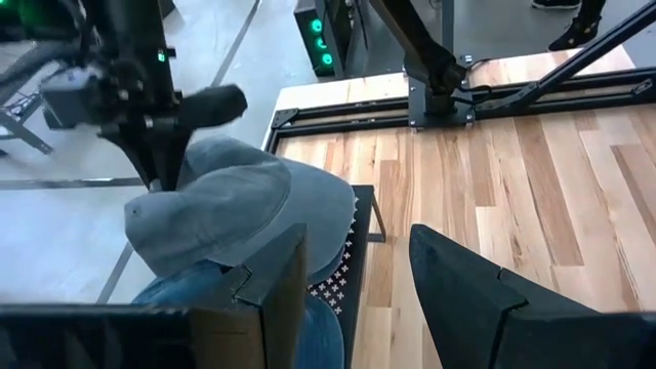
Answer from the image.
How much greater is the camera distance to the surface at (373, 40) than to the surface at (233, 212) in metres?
1.91

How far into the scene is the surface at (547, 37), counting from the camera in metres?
2.00

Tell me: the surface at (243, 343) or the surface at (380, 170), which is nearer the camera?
surface at (243, 343)

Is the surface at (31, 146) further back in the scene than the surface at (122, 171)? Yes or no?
yes

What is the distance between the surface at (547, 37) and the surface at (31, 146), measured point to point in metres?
3.95

